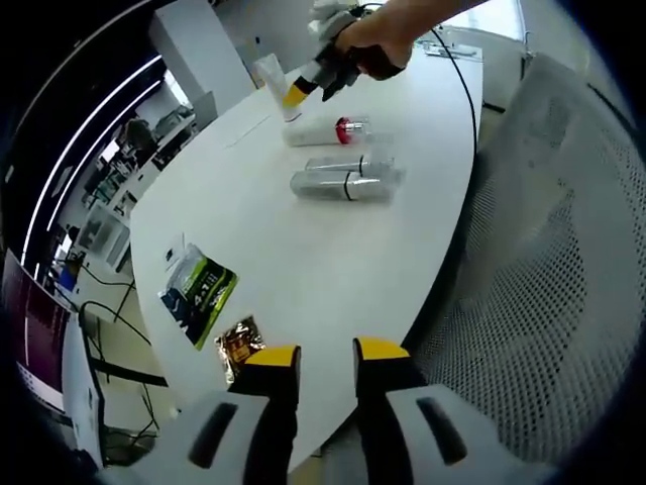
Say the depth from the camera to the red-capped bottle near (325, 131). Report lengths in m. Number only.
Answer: 0.326
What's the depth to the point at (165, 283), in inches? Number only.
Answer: 12.0
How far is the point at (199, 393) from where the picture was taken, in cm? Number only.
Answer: 18.0
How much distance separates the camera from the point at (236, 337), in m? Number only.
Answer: 0.209
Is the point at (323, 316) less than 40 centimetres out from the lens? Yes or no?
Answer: yes
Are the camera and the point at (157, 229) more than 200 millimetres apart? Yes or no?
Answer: yes
